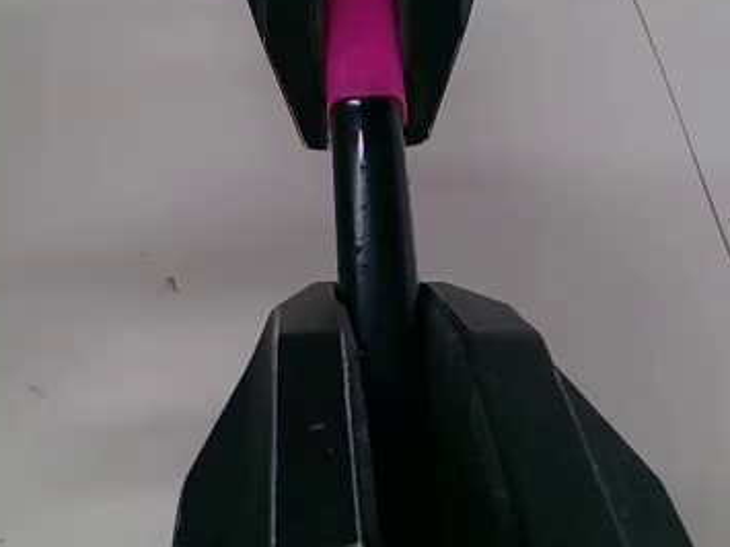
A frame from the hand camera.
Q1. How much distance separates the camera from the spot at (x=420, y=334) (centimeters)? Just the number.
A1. 8.8

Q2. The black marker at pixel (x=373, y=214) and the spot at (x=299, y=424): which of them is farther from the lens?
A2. black marker at pixel (x=373, y=214)

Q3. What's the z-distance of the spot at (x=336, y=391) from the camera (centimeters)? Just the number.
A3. 6.9

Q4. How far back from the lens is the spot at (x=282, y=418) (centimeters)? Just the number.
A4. 6.6

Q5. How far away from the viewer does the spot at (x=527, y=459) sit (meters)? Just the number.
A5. 0.064

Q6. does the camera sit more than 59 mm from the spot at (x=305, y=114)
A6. yes

